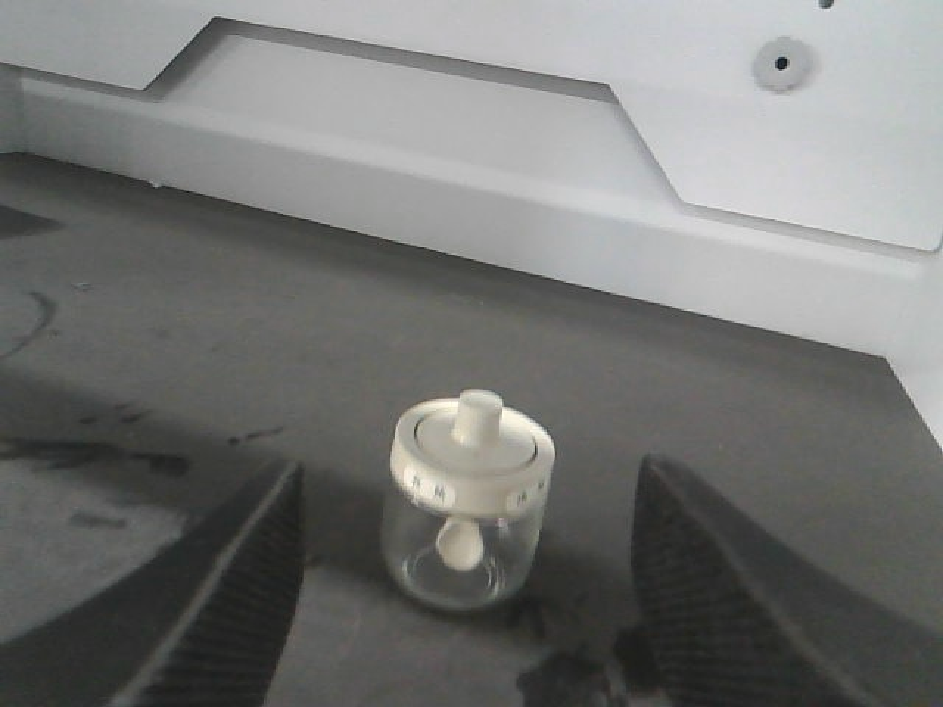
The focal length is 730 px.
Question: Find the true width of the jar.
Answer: 7.7 cm.

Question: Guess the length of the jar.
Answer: 11.2 cm.

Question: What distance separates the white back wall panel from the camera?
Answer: 88.2 cm.

